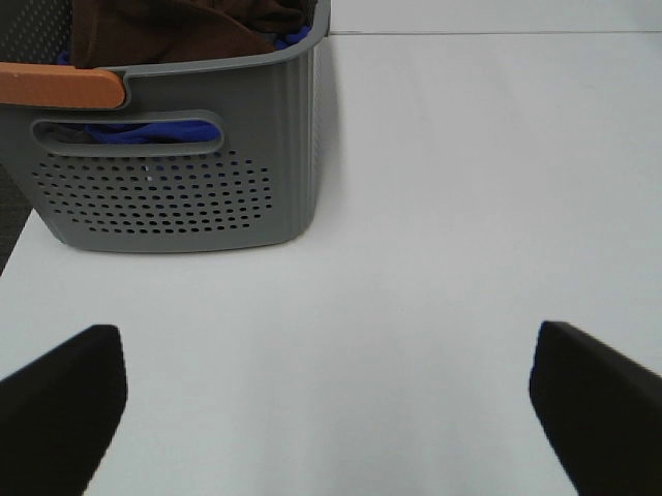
Now find how far the orange strip at (62, 85) is from the grey basket at (208, 197). I need it in m. Round it. about 0.13m
Range to the grey basket at (208, 197) in m? Round it. about 0.39m
Is the towel at (187, 25) more than 0.2m from where the picture was taken? yep
What is the distance between the camera and the orange strip at (62, 85) in m? Round it. about 0.29m
Tell which is farther away: the surface at (202, 481) or the surface at (60, 381). the surface at (202, 481)
What's the depth to the surface at (490, 209) in m? Round it. about 0.48m
Report the depth value at the surface at (463, 435). I need it in m. Round it. about 0.35m
Which is farther out, the surface at (638, 125) or the surface at (487, 378)? the surface at (638, 125)
